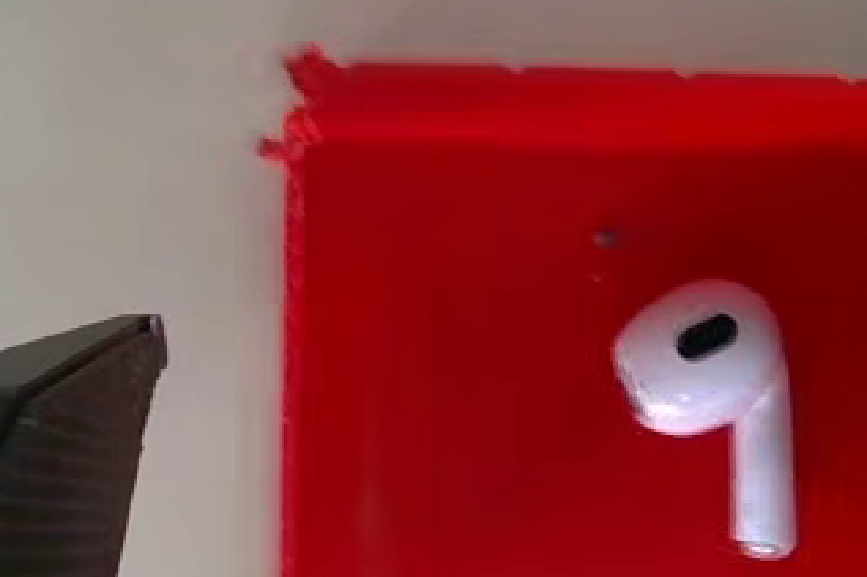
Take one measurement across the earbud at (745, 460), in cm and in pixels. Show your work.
Actual span: about 3.2 cm
Opposite edges: (673, 294), (787, 554)
Span in the image = sqrt((787 - 673)^2 + (554 - 294)^2) = 284 px
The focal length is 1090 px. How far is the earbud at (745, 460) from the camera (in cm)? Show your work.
Depth = focal length * actual span / span in the image = 1090 * 3.2 / 284 = 12.3 cm
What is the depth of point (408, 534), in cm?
12.0
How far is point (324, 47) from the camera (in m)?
0.128
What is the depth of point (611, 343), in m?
0.127
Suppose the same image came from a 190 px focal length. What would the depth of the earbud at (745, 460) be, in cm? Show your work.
Depth = focal length * actual span / span in the image = 190 * 3.2 / 284 = 2.1 cm
